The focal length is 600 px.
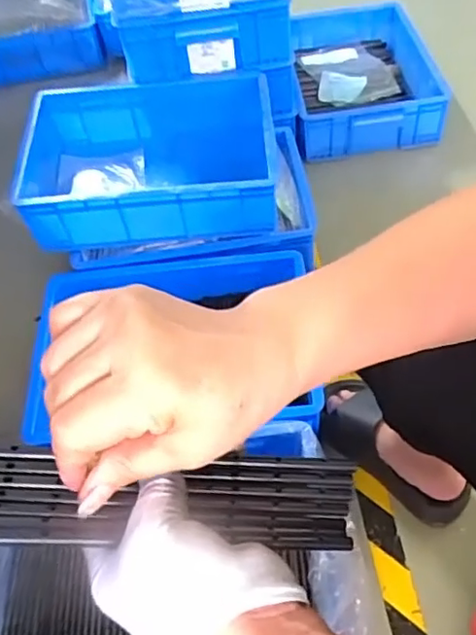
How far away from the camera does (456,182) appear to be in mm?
1271

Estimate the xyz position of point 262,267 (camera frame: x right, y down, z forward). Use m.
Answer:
(0.044, -0.076, 0.984)

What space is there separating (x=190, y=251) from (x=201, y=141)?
1.085 ft

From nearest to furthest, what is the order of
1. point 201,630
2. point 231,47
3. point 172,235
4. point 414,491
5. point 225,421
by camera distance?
point 201,630
point 225,421
point 414,491
point 172,235
point 231,47

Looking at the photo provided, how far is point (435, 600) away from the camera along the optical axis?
0.707m

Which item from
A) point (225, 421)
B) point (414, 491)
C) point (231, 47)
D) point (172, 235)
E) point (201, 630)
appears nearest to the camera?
point (201, 630)

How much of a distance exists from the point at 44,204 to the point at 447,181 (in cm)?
80.6

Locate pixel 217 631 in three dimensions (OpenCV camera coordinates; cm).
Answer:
(-0.8, 12.5, 22.9)

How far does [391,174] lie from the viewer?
50.49 inches

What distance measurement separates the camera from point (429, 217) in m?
0.352

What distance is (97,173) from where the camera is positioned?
114.0cm

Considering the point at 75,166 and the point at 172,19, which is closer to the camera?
the point at 172,19

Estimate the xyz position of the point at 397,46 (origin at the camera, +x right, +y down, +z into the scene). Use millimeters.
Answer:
(374, -615, 1425)

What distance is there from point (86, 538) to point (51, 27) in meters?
1.670

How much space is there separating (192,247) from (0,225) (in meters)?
0.532

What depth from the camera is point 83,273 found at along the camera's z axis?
101.2 cm

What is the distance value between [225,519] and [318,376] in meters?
0.090

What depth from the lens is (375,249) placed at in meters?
0.342

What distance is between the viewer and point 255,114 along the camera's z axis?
1195 millimetres

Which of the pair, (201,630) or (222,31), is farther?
(222,31)

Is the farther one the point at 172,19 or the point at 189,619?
the point at 172,19

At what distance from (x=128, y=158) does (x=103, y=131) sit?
0.314 ft

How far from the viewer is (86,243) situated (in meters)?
1.022
